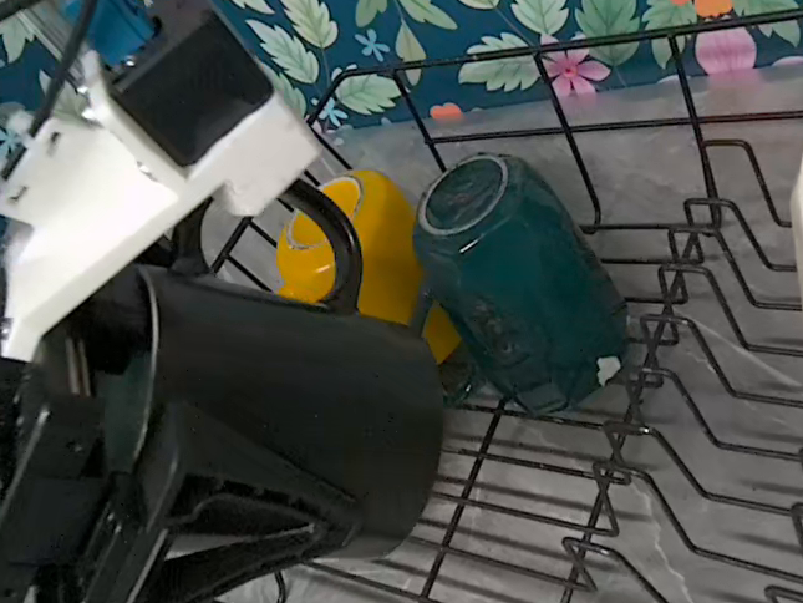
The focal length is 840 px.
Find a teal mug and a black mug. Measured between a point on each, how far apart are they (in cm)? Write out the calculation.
Teal mug: at (517, 277), depth ≈ 37.7 cm
Black mug: at (277, 406), depth ≈ 24.6 cm
Offset in the image plane ≈ 8.3 cm
Depth offset = 37.7 - 24.6 = 13.1 cm
Total distance = √(offset in the image plane² + depth offset²) = √(8.3² + 13.1²) = 15.5 cm
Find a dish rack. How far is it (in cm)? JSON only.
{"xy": [750, 593], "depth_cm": 36.6}
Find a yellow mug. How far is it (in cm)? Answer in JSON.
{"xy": [376, 204], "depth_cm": 44.6}
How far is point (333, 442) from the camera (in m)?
0.261
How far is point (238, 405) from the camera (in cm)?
23.6
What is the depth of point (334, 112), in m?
0.787
